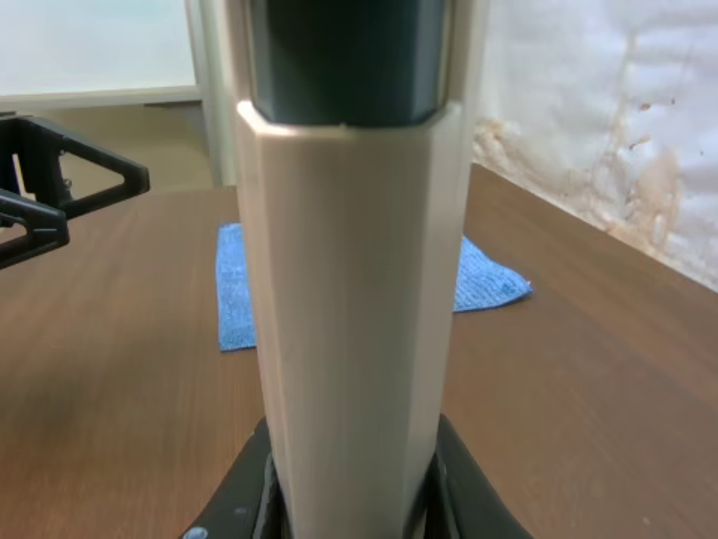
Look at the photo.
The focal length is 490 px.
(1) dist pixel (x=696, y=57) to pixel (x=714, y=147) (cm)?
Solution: 9.4 centimeters
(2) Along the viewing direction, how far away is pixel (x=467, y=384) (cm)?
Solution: 38.5 centimeters
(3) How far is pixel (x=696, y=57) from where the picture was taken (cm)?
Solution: 50.1 centimeters
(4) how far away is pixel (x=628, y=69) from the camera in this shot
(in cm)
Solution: 58.3 centimeters
